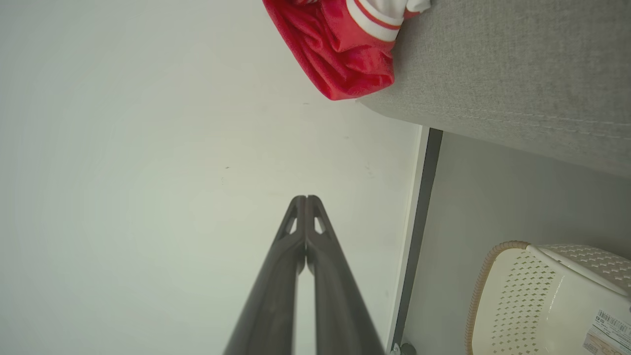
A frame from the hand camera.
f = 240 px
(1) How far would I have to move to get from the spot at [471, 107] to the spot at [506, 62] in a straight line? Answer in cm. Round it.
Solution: 5 cm.
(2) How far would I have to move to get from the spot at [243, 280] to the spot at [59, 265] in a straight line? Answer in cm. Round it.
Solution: 53 cm.
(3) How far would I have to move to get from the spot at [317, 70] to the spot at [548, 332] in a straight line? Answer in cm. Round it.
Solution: 61 cm.
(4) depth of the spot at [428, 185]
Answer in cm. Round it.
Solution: 71 cm.
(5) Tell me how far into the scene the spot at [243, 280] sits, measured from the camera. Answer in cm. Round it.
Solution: 78 cm.
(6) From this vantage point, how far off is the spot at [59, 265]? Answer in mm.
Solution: 661 mm.
